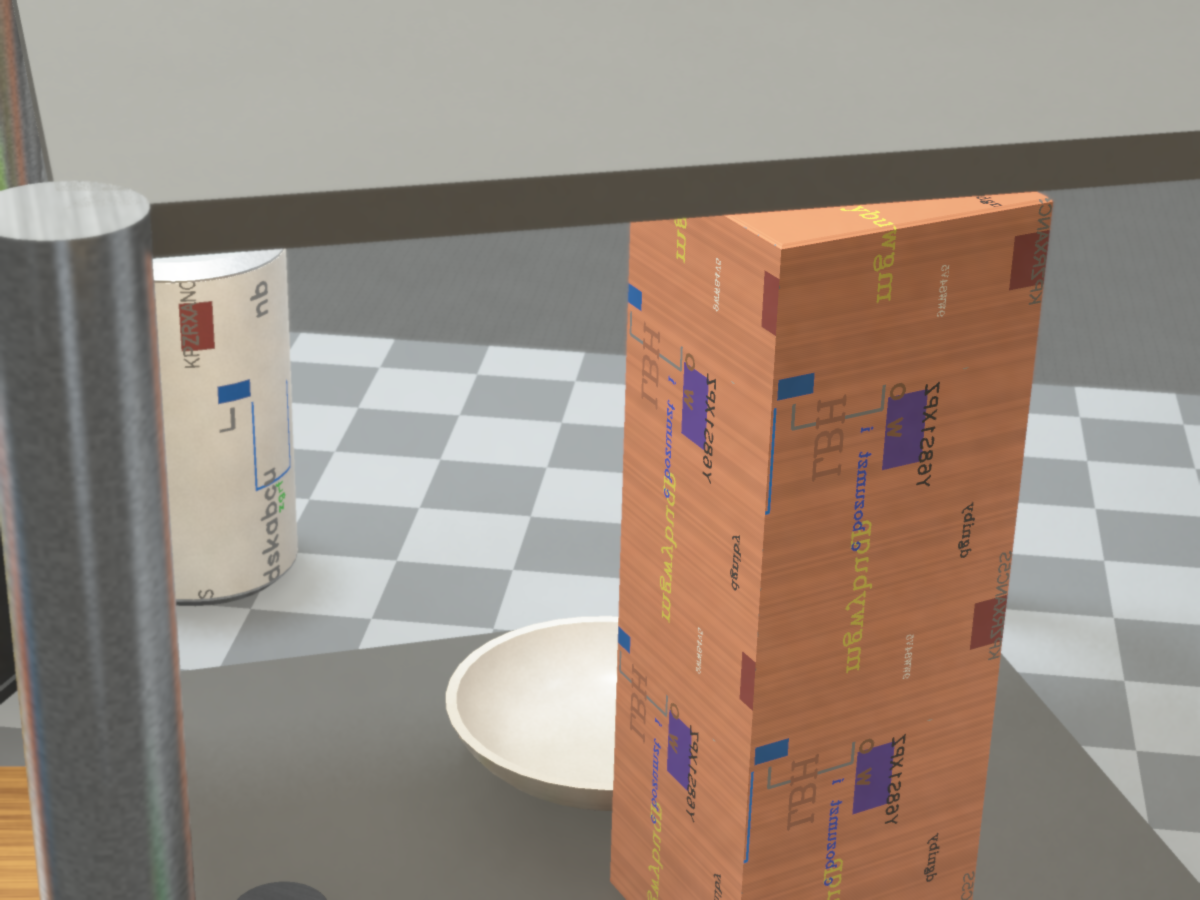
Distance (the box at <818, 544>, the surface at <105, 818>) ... 10 inches
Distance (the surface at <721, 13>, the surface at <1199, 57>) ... 3 inches
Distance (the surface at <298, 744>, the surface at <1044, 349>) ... 88 inches
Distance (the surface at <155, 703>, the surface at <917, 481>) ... 10 inches
